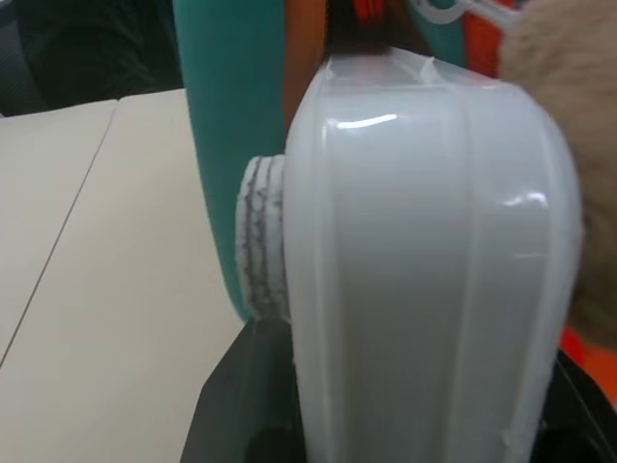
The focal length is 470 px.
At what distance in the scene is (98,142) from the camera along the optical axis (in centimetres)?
56.1

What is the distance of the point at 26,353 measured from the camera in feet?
1.094

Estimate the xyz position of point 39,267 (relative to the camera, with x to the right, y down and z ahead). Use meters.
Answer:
(-0.232, 0.031, 0.400)

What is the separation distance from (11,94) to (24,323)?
62.8 centimetres

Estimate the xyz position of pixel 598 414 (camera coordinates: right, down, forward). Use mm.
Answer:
(40, 25, 60)

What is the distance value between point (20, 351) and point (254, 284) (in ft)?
1.146

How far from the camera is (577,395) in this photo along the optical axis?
6.2cm

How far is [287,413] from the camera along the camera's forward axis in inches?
2.30

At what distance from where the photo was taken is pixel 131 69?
2.578 feet

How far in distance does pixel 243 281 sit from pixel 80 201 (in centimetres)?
46.1

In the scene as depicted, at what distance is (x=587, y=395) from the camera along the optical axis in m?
0.062

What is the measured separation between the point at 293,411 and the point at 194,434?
0.044 ft

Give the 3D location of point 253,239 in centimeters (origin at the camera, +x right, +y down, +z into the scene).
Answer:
(-0.7, 0.1, 6.2)

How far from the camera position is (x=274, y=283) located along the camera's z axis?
6.1 centimetres

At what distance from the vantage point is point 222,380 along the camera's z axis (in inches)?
2.61

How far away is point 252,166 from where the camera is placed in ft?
0.213
